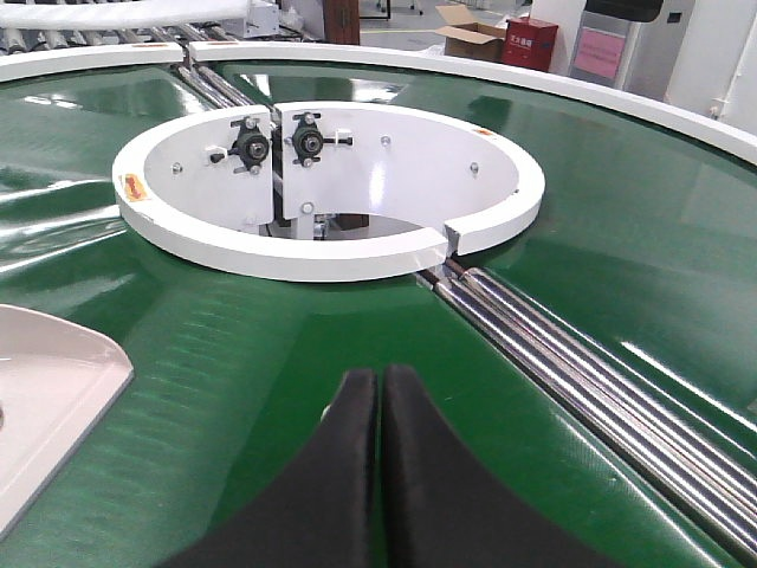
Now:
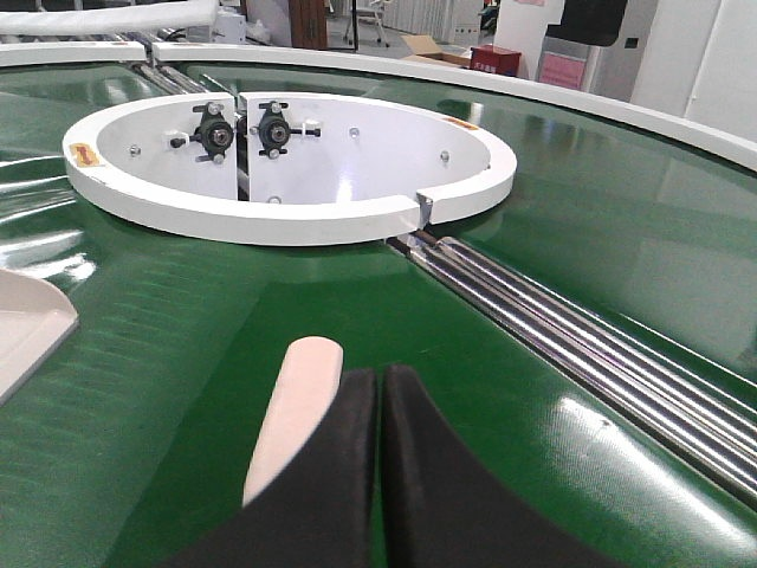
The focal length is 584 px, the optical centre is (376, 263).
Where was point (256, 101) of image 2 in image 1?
[290, 112]
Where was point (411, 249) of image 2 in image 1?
[438, 280]
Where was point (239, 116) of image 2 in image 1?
[274, 125]
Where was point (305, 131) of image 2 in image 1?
[338, 140]
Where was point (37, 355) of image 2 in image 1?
[101, 403]
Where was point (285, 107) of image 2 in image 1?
[318, 117]
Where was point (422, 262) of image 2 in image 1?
[449, 296]
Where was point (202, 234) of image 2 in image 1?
[244, 271]
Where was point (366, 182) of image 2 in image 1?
[396, 188]
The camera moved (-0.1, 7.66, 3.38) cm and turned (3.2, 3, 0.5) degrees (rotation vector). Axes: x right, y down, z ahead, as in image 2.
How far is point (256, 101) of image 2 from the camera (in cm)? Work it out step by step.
In image 1: (290, 112)
Lens distortion: small
Without the rotation = (290, 112) rotated by (-3.2, -3, -0.5) degrees = (259, 146)
Disparity in y = 146 - 101 = 45 px
Pixels from centre = 146 - 263 = -117 px
Depth = (focal length · move down - pixels from centre · move ahead) / disparity = (584 · 7.66 - (-117) · 3.38) / 45 = (4473.44 - (-395.46)) / 45 = 4868.9 / 45 = 108.2 cm
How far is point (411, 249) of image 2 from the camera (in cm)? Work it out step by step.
In image 1: (438, 280)
Lens distortion: small
Without the rotation = (438, 280) rotated by (-3.2, -3, -0.5) degrees = (408, 312)
Disparity in y = 312 - 249 = 63 px
Pixels from centre = 312 - 263 = 49 px
Depth = (focal length · move down - pixels from centre · move ahead) / disparity = (584 · 7.66 - 49 · 3.38) / 63 = (4473.44 - 165.62) / 63 = 4307.82 / 63 = 68.4 cm
